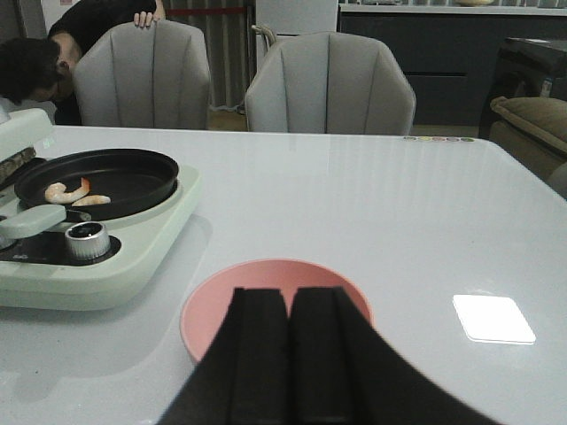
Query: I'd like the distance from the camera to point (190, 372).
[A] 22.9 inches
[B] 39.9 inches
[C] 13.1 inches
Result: [C]
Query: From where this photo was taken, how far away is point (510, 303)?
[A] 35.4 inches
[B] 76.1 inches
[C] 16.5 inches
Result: [C]
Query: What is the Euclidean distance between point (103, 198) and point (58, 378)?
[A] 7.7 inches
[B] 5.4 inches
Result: [A]
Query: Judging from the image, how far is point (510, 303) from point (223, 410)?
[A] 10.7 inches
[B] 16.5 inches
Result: [B]
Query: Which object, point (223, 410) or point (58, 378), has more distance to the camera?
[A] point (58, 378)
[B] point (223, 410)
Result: [A]
